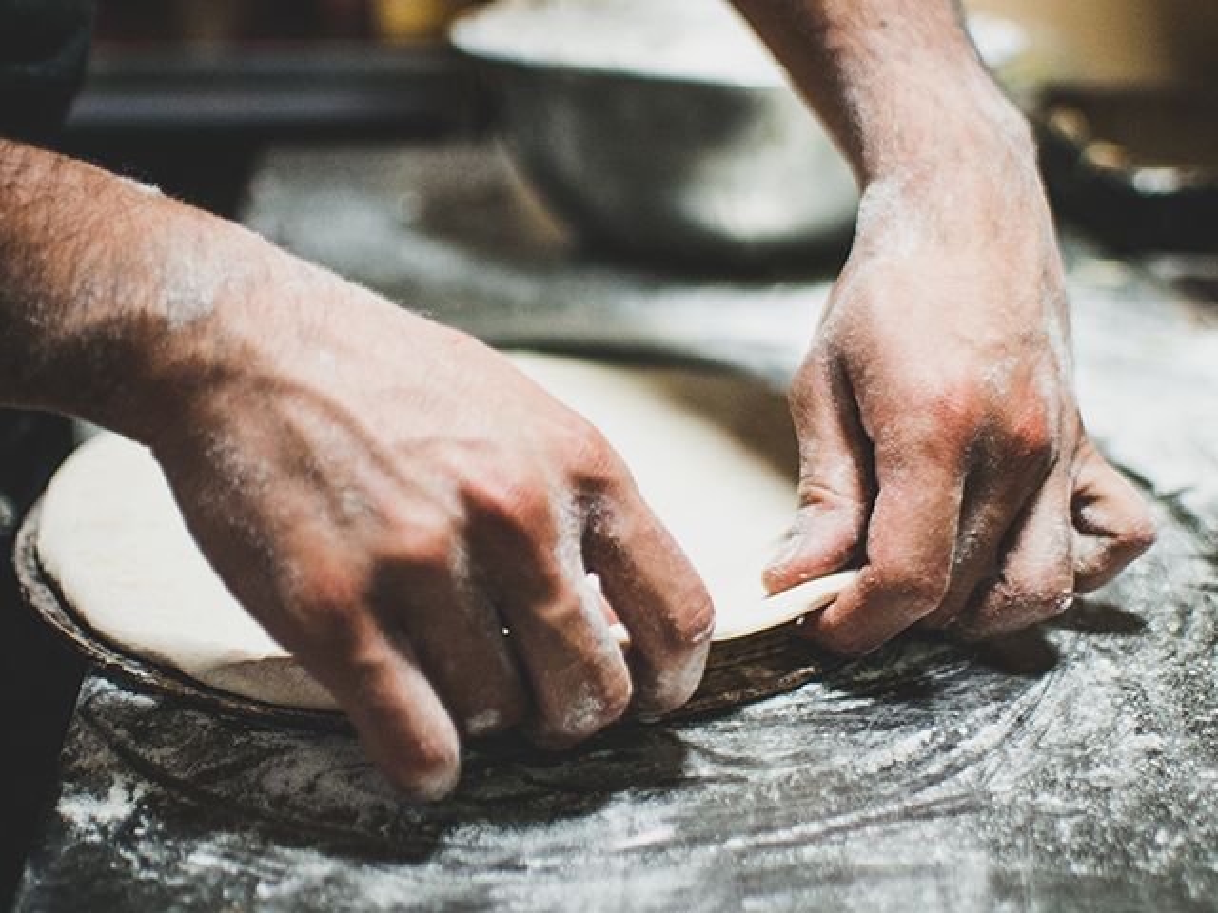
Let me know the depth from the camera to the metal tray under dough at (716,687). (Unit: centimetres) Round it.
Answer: 60
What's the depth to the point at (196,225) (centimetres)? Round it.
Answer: 54
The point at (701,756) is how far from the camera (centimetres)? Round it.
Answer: 57
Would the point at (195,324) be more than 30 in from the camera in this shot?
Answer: No
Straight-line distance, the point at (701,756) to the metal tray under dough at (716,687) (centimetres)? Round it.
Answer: 3
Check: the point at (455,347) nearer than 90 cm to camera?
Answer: Yes
